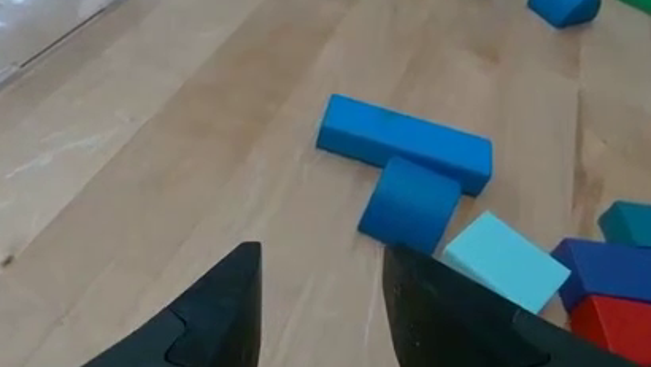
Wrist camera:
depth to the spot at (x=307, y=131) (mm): 239
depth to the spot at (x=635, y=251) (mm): 211
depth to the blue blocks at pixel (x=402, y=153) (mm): 224
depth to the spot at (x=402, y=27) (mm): 315
